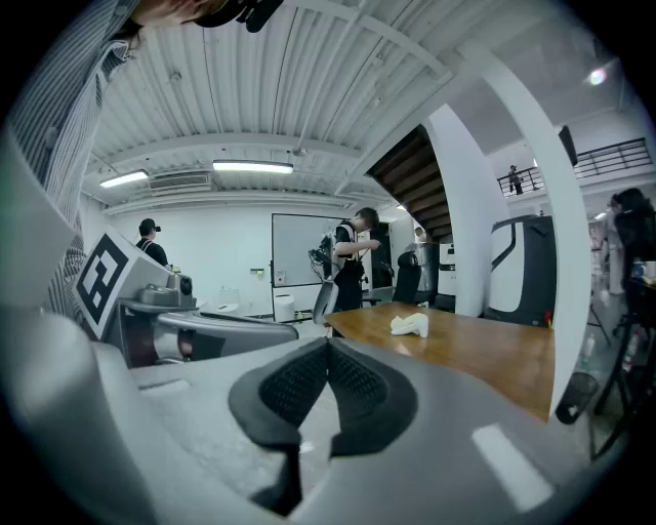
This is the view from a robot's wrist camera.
Measured from the camera, the soap at (410, 325) is 0.56 m away.
Measured from the camera, the spot at pixel (380, 308) is 1.03 m away.
Measured from the camera, the spot at pixel (287, 270) is 1.80 m away.
Measured from the camera, the spot at pixel (421, 177) is 2.17 m away.
Measured from the camera, the spot at pixel (336, 266) is 1.40 m away.
Measured from the camera, the spot at pixel (423, 256) is 2.39 m away.
